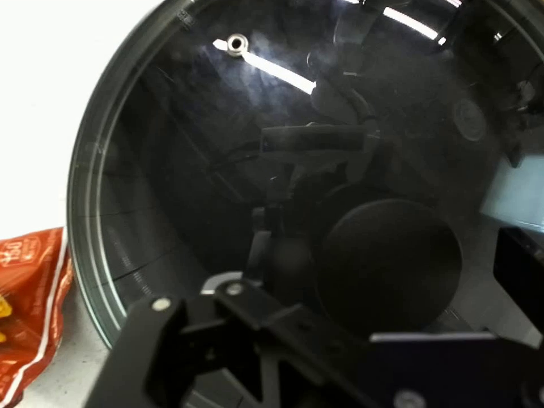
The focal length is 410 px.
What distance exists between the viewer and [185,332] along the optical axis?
10.5 centimetres

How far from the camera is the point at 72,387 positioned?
0.296 metres

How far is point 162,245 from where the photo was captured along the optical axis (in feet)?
0.809

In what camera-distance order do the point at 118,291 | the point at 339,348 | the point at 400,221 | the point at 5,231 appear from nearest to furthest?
1. the point at 339,348
2. the point at 400,221
3. the point at 118,291
4. the point at 5,231

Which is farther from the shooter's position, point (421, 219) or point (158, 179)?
point (158, 179)

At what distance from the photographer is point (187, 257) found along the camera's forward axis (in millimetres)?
253

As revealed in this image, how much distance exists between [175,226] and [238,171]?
4.9 centimetres

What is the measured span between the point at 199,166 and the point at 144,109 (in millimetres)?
42

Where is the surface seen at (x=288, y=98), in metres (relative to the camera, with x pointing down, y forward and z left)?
(-0.060, 0.235, -0.009)

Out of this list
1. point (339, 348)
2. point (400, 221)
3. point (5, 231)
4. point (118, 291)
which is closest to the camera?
point (339, 348)

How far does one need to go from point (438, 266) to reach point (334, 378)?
8.9cm

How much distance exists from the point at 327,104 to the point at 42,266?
0.620 ft

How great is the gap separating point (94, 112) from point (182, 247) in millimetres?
90

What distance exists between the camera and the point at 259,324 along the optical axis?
0.312 feet

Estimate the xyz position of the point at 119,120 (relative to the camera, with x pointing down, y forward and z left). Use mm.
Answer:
(-42, 215, 76)

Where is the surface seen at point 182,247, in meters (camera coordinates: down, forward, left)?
(0.026, 0.251, 0.053)

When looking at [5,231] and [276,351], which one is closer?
[276,351]

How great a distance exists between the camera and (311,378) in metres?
0.082

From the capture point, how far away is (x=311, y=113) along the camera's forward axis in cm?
23.6

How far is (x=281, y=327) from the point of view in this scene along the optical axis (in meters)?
0.091

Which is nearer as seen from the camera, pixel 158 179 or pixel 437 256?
pixel 437 256

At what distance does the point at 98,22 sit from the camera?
0.793 ft

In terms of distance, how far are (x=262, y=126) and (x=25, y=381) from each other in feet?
0.622
